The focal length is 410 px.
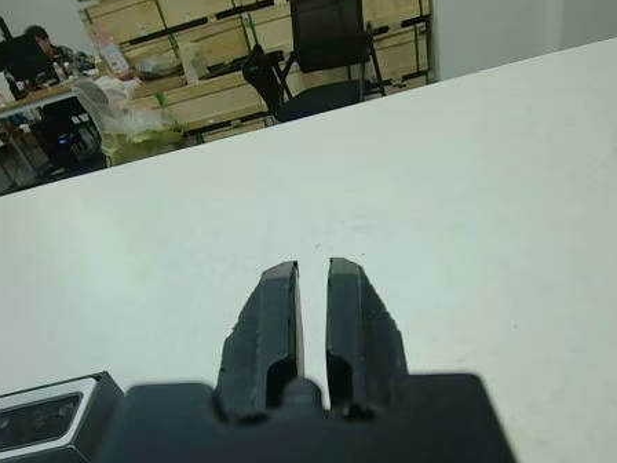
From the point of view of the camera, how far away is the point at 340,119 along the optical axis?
0.623m

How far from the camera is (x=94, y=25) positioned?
9.843ft

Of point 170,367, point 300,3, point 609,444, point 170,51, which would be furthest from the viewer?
point 170,51

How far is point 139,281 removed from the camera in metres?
0.351

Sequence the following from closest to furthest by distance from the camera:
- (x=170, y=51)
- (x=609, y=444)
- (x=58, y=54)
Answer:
(x=609, y=444), (x=170, y=51), (x=58, y=54)

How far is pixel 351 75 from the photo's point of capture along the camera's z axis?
2.595 m

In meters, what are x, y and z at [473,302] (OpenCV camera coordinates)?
(0.096, 0.041, 0.233)

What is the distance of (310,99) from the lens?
2398mm

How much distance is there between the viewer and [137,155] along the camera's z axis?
2508 mm

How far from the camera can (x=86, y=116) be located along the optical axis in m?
3.797

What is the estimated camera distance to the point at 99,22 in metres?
2.985

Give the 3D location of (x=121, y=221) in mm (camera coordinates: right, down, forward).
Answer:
(-218, -11, 487)

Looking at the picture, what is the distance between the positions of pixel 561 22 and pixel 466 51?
534mm

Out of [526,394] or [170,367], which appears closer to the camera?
[526,394]

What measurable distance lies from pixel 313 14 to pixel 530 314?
2526 mm

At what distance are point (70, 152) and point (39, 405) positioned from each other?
4.194 m

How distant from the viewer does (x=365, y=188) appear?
1.322ft

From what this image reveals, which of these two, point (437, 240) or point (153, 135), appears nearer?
point (437, 240)

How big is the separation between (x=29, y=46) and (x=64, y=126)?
71.8cm

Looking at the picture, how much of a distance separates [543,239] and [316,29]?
245.1 cm

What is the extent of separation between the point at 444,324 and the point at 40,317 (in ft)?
1.051

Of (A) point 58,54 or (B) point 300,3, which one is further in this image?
(A) point 58,54

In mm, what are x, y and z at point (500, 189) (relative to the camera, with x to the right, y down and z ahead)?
(158, -34, 341)
